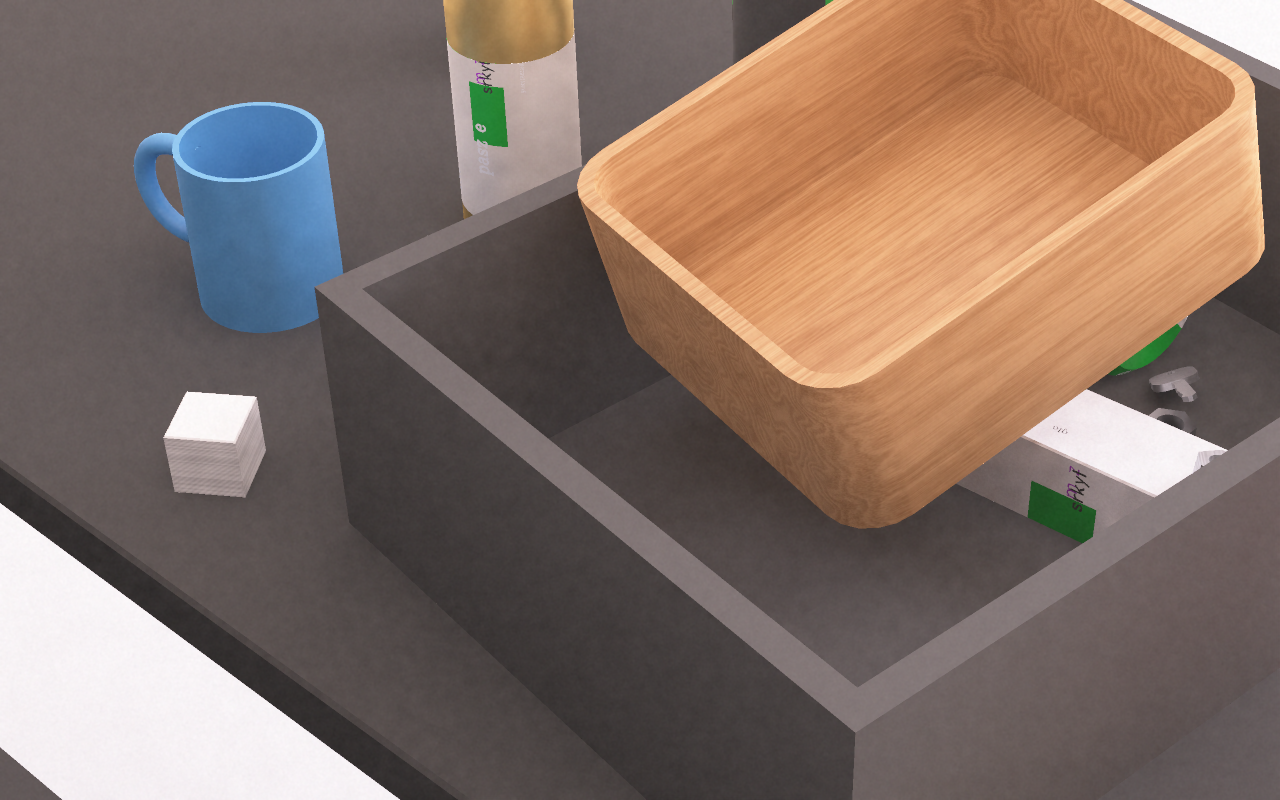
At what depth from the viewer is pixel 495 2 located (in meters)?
0.989

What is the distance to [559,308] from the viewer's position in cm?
91.5

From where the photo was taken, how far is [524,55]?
1000 millimetres

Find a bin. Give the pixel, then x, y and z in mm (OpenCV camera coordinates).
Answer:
(915,210), at (113, -77, 903)

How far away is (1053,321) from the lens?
787 millimetres

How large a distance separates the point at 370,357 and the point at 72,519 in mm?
181

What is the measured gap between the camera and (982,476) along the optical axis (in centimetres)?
90.6

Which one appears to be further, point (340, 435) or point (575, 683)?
point (340, 435)

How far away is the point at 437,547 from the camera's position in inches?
33.52

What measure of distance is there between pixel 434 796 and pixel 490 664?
0.061 m

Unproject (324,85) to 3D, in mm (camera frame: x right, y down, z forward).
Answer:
(-171, -170, 1196)

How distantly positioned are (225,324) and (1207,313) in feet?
1.479

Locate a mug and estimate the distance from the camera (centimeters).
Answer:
[250, 220], 98.2 centimeters

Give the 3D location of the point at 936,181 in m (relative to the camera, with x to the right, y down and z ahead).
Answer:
(0.122, -0.090, 0.912)

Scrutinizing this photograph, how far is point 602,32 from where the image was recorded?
1.232 metres

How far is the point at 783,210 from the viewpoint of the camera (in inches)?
36.36

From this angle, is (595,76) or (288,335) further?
(595,76)

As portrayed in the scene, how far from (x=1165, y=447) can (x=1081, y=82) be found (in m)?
0.152

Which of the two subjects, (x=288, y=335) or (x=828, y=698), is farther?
(x=288, y=335)
